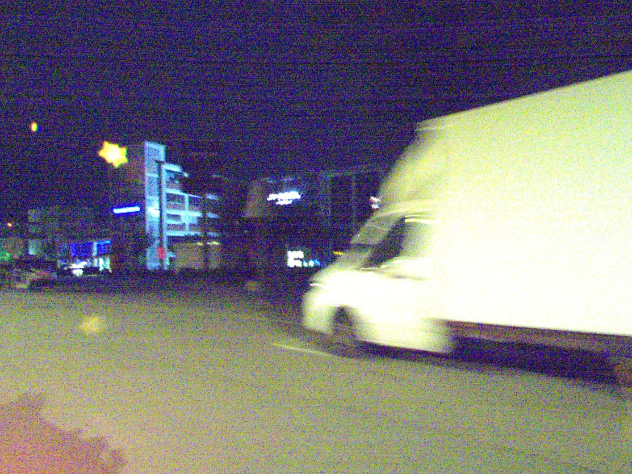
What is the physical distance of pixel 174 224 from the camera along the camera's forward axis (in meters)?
73.2

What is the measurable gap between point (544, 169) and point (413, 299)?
7.08ft

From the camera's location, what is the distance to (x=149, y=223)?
69.5 meters

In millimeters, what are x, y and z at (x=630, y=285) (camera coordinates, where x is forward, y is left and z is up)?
(4090, -2928, -442)

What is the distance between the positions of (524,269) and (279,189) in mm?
28799

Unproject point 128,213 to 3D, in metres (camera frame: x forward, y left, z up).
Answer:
(70.64, 29.41, 3.60)

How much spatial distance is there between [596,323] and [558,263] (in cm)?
65

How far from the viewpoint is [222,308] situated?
13.3 meters

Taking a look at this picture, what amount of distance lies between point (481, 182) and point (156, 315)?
9517 mm

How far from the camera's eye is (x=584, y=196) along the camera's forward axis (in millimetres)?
4355

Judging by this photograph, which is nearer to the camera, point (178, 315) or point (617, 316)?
point (617, 316)

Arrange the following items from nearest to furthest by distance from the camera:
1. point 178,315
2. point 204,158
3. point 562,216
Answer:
1. point 562,216
2. point 178,315
3. point 204,158

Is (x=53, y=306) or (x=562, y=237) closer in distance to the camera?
(x=562, y=237)

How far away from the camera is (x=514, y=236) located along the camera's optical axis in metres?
4.78

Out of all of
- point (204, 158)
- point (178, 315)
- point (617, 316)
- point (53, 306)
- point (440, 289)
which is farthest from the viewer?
point (204, 158)

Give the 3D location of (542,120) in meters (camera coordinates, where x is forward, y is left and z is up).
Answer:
(4.69, -2.39, 1.19)

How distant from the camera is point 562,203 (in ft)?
14.8

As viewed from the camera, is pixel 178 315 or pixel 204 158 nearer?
pixel 178 315

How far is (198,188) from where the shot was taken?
2988 centimetres

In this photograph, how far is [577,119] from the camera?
4.45m

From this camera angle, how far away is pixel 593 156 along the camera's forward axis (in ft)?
14.3

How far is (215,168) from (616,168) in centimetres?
2801

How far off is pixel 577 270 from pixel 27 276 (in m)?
36.8
